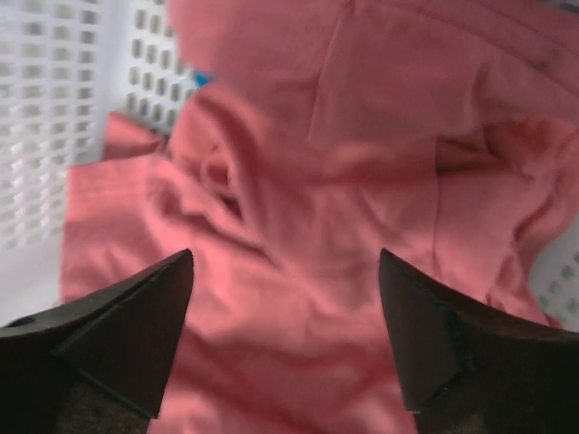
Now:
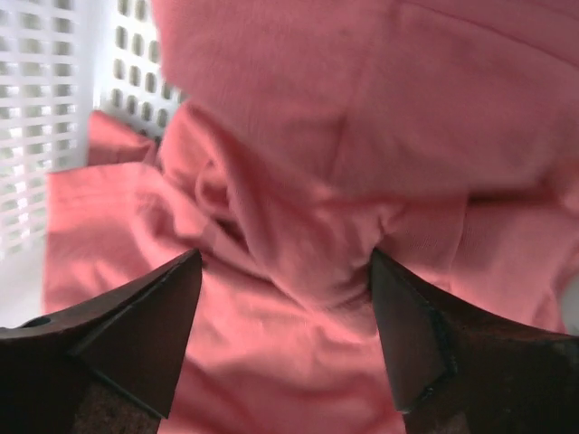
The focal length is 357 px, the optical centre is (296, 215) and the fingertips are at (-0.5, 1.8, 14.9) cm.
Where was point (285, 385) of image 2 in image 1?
[280, 352]
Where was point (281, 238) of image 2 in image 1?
[274, 213]
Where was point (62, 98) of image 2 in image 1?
[84, 100]
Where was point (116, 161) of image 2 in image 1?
[129, 155]
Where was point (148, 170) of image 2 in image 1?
[158, 160]
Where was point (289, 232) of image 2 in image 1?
[281, 207]
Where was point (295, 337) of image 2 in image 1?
[288, 306]
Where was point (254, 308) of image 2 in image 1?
[251, 277]
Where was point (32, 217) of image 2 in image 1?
[52, 206]
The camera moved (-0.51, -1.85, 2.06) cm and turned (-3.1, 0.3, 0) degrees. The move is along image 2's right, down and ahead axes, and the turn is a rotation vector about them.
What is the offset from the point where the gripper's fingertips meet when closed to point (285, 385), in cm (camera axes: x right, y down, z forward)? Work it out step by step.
Match in image 1: (280, 352)
Lens distortion: small
Corrected for the turn = (280, 352) rotated by (3.1, -0.3, 0) degrees = (278, 330)
Disparity in y = 330 − 385 = -55 px
Pixels from centre = 330 − 215 = 115 px
Depth = (focal length × move down − pixels from centre × move ahead) ÷ disparity = (357 × (-1.85) − 115 × 2.06) ÷ (-55) = (-660.45 − 236.9) ÷ (-55) = -897.35 ÷ (-55) = 16.3 cm
Right of the camera = (x − centre x) × depth ÷ focal length = (285 − 296) × 16.3 ÷ 357 = -0.5 cm
Down from the camera = (y − centre y) × depth ÷ focal length = (385 − 215) × 16.3 ÷ 357 = 7.8 cm
From the fingertips = (right, down, depth) − fingertips = (-0.5, 7.8, 16.3) − (-0.5, 1.8, 14.9) = (0.0, 6.0, 1.4) cm
Between the fingers? no
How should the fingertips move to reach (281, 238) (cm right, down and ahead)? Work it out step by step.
Match in image 1: (274, 213)
Lens distortion: small
Corrected for the turn = (274, 213) rotated by (3.1, -0.3, 0) degrees = (272, 194)
Disparity in y = 194 − 238 = -44 px
Pixels from centre = 194 − 215 = -21 px
Depth = (focal length × move down − pixels from centre × move ahead) ÷ disparity = (357 × (-1.85) − (-21) × 2.06) ÷ (-44) = (-660.45 − (-43.26)) ÷ (-44) = -617.19 ÷ (-44) = 14.0 cm
Right of the camera = (x − centre x) × depth ÷ focal length = (281 − 296) × 14.0 ÷ 357 = -0.6 cm
Down from the camera = (y − centre y) × depth ÷ focal length = (238 − 215) × 14.0 ÷ 357 = 0.9 cm
From the fingertips = (right, down, depth) − fingertips = (-0.6, 0.9, 14.0) − (-0.5, 1.8, 14.9) = (-0.1, -0.9, -0.9) cm
Between the fingers? maybe
